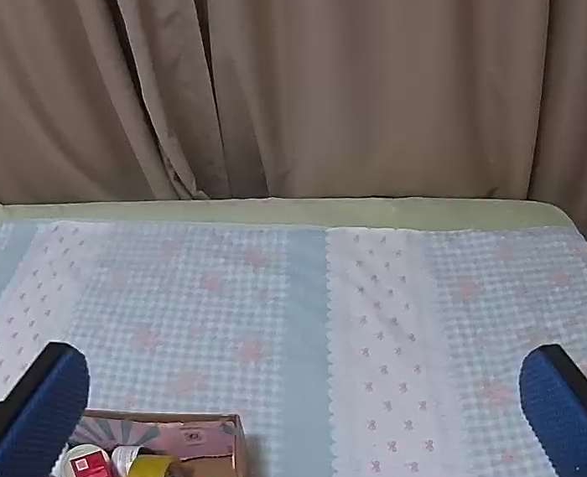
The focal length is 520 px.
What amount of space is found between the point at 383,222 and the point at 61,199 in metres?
0.71

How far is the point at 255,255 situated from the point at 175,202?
237mm

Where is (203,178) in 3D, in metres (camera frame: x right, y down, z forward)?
(-0.194, -0.127, 1.095)

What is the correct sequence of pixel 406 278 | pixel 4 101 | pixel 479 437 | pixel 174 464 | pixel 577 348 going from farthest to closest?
pixel 4 101 → pixel 406 278 → pixel 577 348 → pixel 479 437 → pixel 174 464

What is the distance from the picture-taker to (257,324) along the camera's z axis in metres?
0.78

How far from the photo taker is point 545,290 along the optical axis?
2.580ft

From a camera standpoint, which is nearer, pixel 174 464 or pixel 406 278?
pixel 174 464

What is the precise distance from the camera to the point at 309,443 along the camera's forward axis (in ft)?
2.04

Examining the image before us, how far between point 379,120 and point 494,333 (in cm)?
43.6

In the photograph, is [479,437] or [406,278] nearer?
[479,437]

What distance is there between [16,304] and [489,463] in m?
0.79

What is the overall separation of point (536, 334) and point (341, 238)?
0.38 meters

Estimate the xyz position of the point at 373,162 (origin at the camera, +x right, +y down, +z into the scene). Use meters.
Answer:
(0.154, -0.146, 0.977)

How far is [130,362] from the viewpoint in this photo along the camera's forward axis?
728 millimetres

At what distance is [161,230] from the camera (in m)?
0.95

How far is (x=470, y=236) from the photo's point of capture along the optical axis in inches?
35.33

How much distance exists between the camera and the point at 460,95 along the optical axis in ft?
2.88

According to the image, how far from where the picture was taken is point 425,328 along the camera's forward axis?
755 millimetres

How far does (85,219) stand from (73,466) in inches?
23.21

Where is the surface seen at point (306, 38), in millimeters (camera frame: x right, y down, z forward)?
(22, -344, 841)

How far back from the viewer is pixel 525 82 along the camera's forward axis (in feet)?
2.81

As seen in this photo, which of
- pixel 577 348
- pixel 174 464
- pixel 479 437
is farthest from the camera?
pixel 577 348

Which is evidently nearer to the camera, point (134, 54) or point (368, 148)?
point (134, 54)
